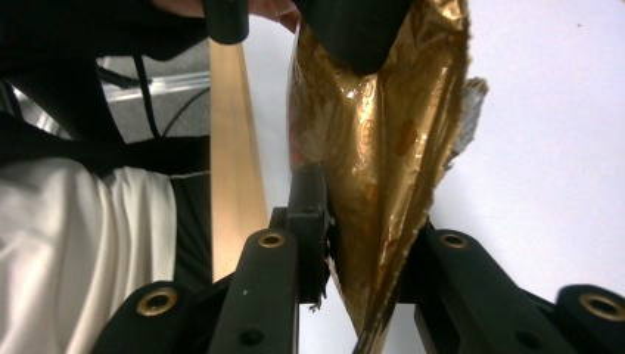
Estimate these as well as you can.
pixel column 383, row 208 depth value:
6.7 centimetres
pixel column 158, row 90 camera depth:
128.0 centimetres
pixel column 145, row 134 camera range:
118.7 centimetres
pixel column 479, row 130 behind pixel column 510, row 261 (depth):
6.9 centimetres
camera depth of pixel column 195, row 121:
120.2 centimetres
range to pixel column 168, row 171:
41.9 centimetres
